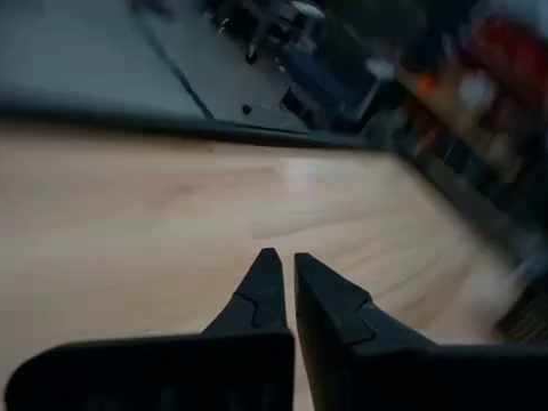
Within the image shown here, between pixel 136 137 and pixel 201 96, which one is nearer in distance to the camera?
pixel 136 137

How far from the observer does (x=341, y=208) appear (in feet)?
1.546

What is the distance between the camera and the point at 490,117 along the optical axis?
2.637 meters

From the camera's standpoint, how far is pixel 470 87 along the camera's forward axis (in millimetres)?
2607

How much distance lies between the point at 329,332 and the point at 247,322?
1.6 centimetres

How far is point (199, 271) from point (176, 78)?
2.446 meters

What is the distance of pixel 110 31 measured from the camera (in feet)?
7.856

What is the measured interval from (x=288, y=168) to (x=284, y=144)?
0.179ft

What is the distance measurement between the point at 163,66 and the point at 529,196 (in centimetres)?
240.8

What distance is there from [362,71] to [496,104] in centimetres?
102.1

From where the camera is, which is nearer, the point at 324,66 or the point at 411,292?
the point at 411,292

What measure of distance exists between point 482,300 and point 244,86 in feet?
9.272

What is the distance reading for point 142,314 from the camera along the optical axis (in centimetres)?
21.8

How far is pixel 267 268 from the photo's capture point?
0.306 feet

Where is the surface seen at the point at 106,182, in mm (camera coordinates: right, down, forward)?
(-126, -18, 277)

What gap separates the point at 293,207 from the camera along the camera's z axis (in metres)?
0.407

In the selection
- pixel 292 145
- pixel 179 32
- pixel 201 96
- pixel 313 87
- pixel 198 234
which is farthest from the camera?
pixel 179 32

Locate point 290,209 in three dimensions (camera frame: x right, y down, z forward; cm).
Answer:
(1.8, 0.4, 39.8)

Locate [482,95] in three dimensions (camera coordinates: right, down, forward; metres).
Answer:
(1.463, -0.774, 2.588)

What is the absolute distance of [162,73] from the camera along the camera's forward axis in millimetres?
2396

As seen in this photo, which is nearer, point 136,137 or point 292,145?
point 136,137

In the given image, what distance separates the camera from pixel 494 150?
2671 mm

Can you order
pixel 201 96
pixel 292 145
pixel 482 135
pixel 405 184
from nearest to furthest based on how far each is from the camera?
pixel 292 145, pixel 405 184, pixel 201 96, pixel 482 135
